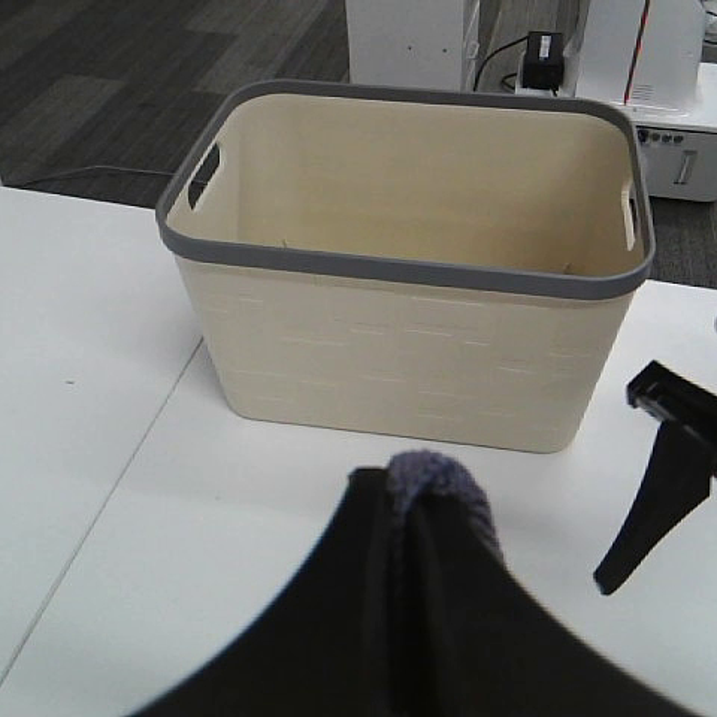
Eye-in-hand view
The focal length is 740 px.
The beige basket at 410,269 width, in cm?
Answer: 33.2 cm
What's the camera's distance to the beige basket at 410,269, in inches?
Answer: 19.9 in
